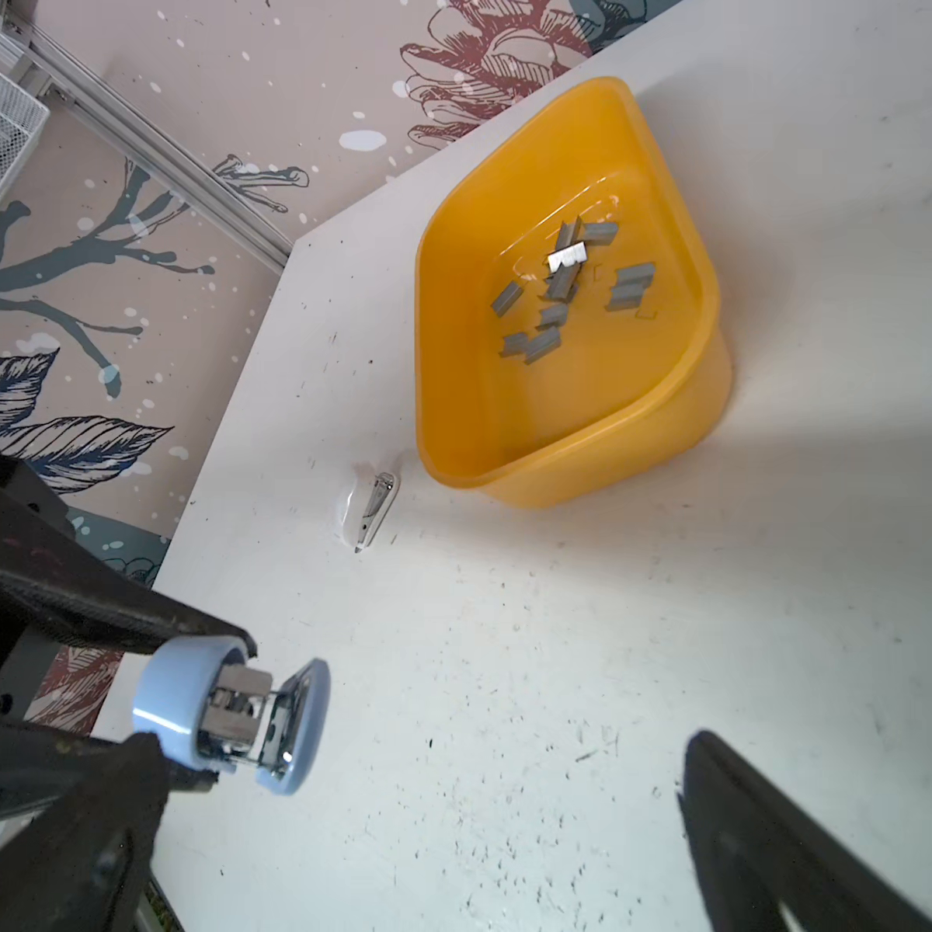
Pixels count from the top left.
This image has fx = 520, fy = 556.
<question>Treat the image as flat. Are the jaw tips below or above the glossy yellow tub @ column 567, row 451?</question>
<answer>Below</answer>
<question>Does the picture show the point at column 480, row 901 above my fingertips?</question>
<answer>No</answer>
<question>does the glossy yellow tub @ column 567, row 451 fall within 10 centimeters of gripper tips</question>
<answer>No</answer>
